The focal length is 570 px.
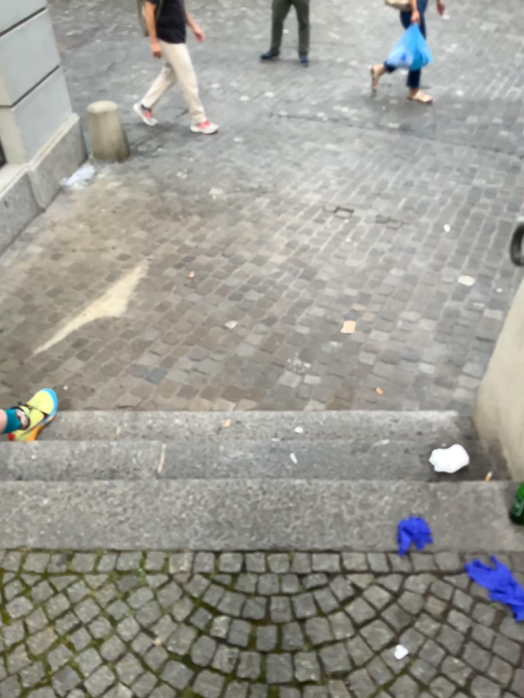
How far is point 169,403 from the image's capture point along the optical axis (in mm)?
2662

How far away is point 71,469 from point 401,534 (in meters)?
1.13

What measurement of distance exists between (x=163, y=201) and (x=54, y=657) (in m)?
3.57

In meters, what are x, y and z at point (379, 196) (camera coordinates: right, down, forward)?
(0.92, -1.13, 4.43)

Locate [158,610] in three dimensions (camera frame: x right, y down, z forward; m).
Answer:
(-0.27, 0.70, 1.48)

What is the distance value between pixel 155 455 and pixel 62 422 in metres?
0.57

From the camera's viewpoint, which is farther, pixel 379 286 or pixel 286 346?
pixel 379 286

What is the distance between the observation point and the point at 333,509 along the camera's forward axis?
1710 mm

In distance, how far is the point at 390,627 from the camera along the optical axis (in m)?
1.42

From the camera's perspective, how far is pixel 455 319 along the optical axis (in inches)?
125

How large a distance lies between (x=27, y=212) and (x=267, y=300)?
78.5 inches

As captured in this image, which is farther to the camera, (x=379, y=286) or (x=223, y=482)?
(x=379, y=286)

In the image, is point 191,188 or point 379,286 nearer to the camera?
point 379,286

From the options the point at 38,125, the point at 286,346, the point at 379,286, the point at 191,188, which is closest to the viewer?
the point at 286,346

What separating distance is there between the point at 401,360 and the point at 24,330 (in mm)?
2028

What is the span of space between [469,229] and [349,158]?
147cm

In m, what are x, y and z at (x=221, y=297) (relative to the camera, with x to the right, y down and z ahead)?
(-0.23, -0.26, 3.36)

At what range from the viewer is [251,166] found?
492 centimetres

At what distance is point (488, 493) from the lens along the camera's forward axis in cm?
175

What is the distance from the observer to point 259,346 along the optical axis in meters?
3.00

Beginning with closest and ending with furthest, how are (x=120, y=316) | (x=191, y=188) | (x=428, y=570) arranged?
(x=428, y=570) < (x=120, y=316) < (x=191, y=188)

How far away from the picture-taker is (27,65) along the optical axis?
4.11 meters

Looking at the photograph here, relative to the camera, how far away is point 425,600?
1473 mm
